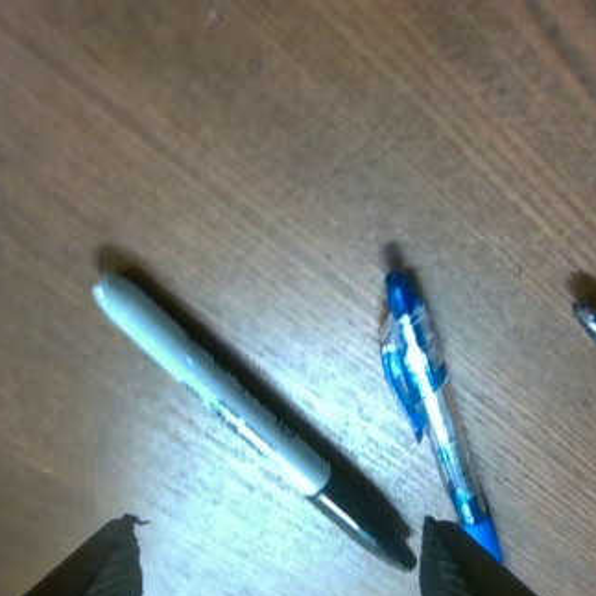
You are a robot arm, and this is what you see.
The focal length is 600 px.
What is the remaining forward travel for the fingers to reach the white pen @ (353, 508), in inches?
3.0 inches

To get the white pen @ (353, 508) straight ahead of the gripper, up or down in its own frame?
down

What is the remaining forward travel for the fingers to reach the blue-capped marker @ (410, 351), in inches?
2.7 inches

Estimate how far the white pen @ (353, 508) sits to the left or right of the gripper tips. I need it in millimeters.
right 21 millimeters

